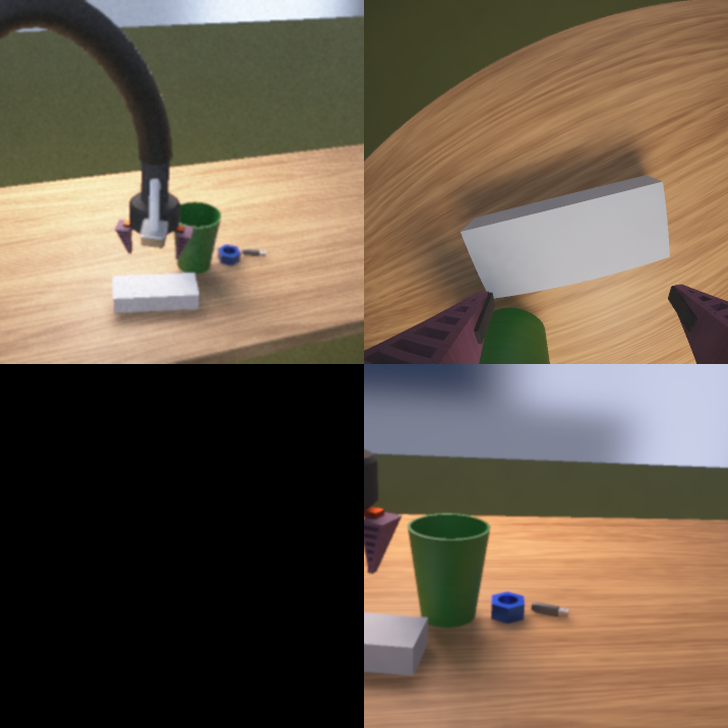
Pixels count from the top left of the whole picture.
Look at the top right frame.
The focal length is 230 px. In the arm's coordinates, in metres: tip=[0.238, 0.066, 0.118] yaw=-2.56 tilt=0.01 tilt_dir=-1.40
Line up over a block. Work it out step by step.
Block: at (570, 237)
Spot straight below the gripper: (573, 233)
Offset right in the picture ≈ -0.001 m
Offset up in the picture ≈ -0.003 m
Picture right, in the arm's axes = (cos(yaw), sin(yaw)) = (cos(-2.56), sin(-2.56)) = (-0.836, -0.549)
Picture up, in the arm's axes = (-sin(yaw), cos(yaw)) = (0.549, -0.836)
Move = offset right × picture right + offset up × picture up = -0.001 × (-0.836, -0.549) + (-0.003) × (0.549, -0.836) = (-0.001, 0.003) m
New position = tip + move = (0.238, 0.066) + (-0.001, 0.003) = (0.237, 0.069) m
Distance to move = √((-0.001)² + 0.003²) = 0.003 m
Lined up before the move (within 0.02 m)? 0.003 < 0.02, so yes
